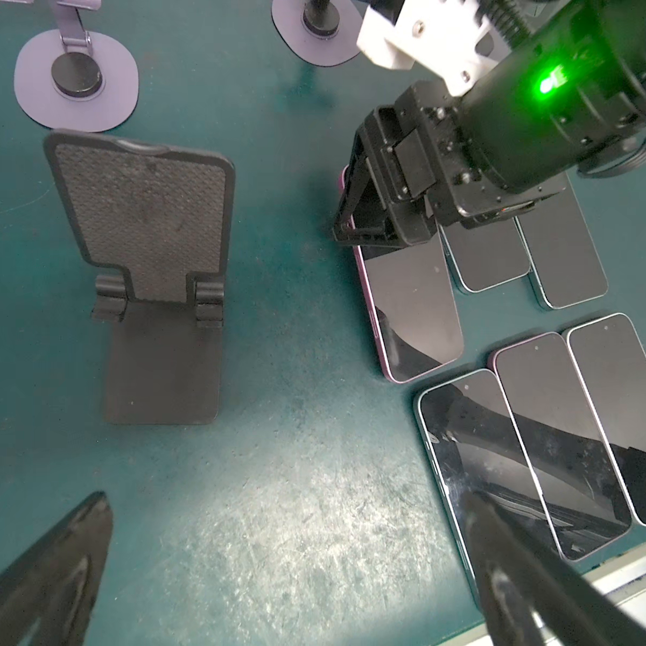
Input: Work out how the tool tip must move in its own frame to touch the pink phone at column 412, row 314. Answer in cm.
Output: In gripper coordinates, the offset from the fingertips to the pink phone at column 412, row 314 is 10.0 centimetres to the right, 3.9 centimetres down and 18.4 centimetres forward.
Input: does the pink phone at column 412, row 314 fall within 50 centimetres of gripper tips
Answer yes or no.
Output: Yes
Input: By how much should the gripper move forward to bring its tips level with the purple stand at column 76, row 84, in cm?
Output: The purple stand at column 76, row 84 is 24.2 centimetres ahead.
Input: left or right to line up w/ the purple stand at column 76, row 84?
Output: The answer is left.
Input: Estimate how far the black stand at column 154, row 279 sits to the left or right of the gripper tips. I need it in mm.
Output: It's 66 millimetres to the left.
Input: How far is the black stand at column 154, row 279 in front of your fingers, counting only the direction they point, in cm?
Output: Looks like 11.6 centimetres.
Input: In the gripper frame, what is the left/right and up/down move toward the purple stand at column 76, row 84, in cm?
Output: You'd move 14.7 centimetres to the left and 10.6 centimetres up.
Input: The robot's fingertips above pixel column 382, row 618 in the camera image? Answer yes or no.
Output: Yes.
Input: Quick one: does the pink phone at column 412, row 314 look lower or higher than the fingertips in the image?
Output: The pink phone at column 412, row 314 is higher in the image.
